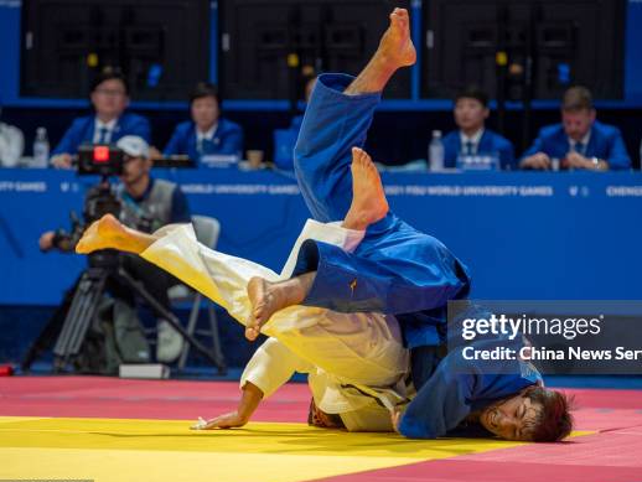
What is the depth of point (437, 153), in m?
16.398
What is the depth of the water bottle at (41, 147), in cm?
1682.7
